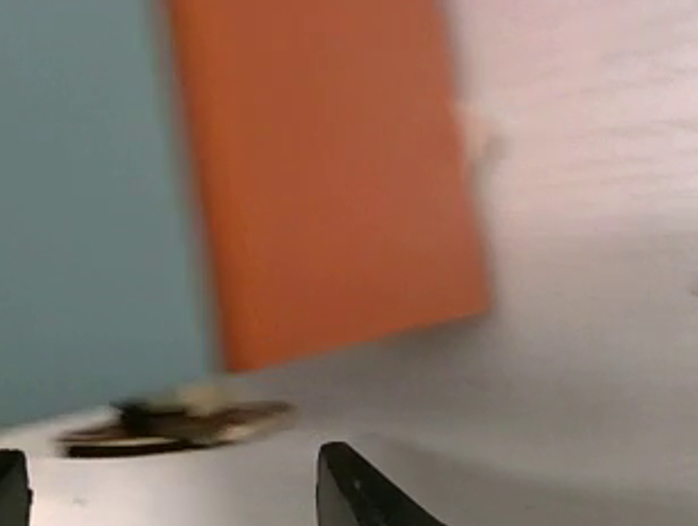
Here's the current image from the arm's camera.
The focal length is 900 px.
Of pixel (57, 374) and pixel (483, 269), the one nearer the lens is pixel (57, 374).
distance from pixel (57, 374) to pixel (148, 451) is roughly 2.7 inches
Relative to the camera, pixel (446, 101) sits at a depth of 5.8 inches.
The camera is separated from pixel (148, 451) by 5.4 inches.
